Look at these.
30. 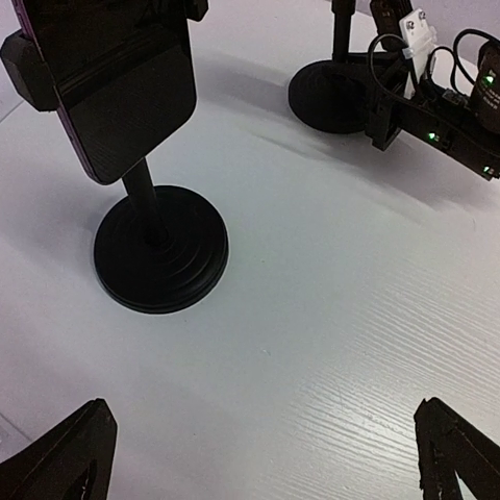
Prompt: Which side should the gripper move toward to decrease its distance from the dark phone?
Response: left

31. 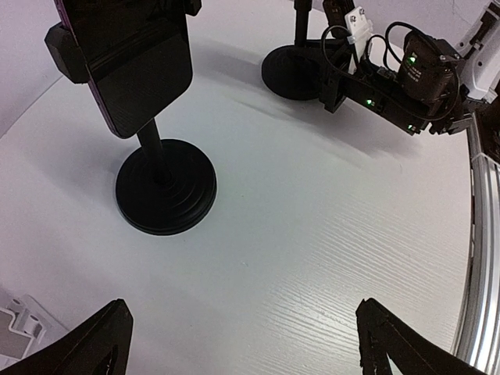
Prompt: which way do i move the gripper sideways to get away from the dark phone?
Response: right

